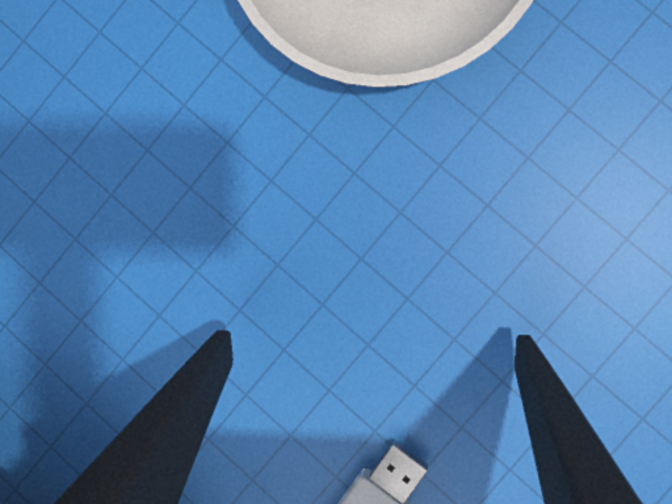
Quick one: is the surface at (36,391) leftward of the tool tip? (yes/no)
yes
Which one are the fingertips closer to: the surface at (131,151) or the surface at (273,366)?
the surface at (273,366)
what's the forward distance to the surface at (36,391) from the fingertips along the gripper's pointing direction
Measure in centimeters.
about 1.1 cm
The USB stick — depth in centimeters?
about 18.0 cm
